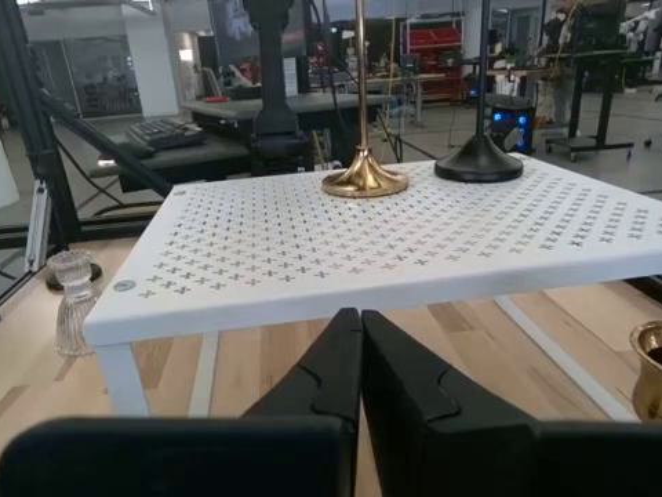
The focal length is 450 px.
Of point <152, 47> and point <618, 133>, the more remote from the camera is point <618, 133>.
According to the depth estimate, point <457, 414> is 57 mm from the camera.
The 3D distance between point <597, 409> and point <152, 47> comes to 3431 mm.
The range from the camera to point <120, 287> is 213 mm.
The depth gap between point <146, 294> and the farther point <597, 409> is 120 mm.
